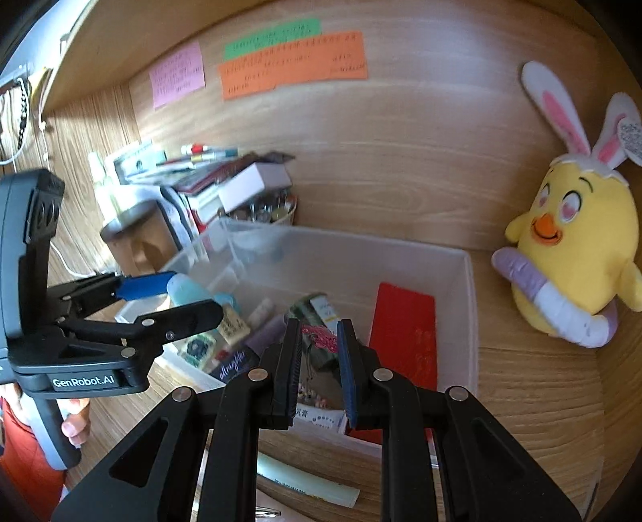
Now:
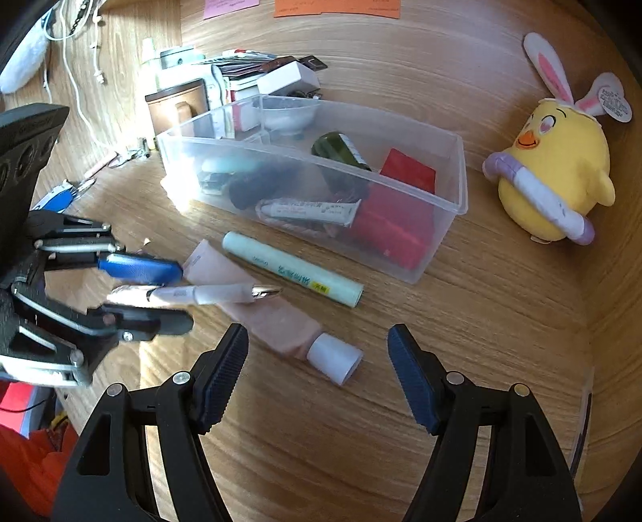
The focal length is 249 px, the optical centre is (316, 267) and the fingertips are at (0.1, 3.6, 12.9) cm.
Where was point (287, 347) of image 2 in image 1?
out of view
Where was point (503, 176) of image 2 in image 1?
[520, 289]
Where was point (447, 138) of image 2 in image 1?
[450, 258]
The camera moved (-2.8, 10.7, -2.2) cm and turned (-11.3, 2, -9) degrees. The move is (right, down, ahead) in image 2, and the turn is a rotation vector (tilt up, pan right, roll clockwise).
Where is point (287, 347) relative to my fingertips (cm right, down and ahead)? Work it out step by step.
In image 1: out of view, so can't triangulate
Depth by eye: about 12.5 cm
Right of the camera: about -1.5 cm
Down from the camera: about 4.2 cm
From the fingertips = (right, down, depth) - fingertips = (-1.5, 4.2, 12.5) - (0.1, 3.6, 12.9) = (-1.6, 0.6, -0.4) cm
Between the fingers? yes
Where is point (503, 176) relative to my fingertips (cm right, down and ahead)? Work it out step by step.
In image 1: (520, 289)
Lens distortion: too large to triangulate
Depth by eye: about 19.0 cm
Right of the camera: about 19.4 cm
Down from the camera: about -9.4 cm
From the fingertips = (right, down, depth) - fingertips = (19.4, -9.4, 19.0) - (0.1, 3.6, 12.9) = (19.3, -13.0, 6.1) cm
Between the fingers? no
